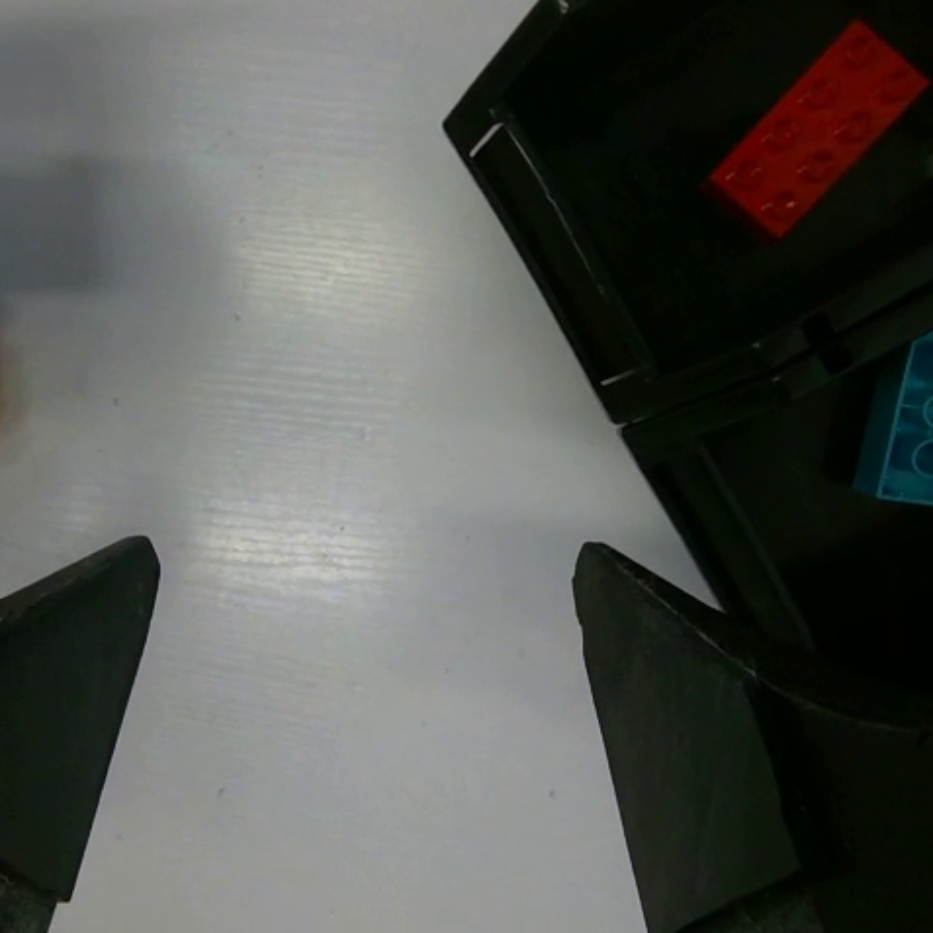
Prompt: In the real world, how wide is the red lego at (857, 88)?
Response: 32 mm

